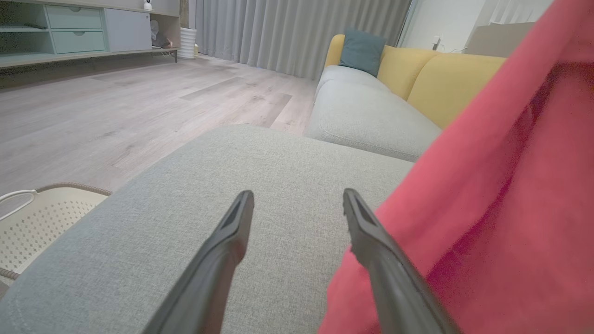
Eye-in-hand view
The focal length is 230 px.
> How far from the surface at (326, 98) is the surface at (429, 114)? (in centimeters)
59.7
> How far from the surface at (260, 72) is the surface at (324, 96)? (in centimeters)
247.1
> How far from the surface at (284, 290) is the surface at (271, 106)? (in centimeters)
186.3
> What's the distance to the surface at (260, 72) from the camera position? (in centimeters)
321.9
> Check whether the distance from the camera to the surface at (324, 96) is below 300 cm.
Yep
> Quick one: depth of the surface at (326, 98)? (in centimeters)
103.0
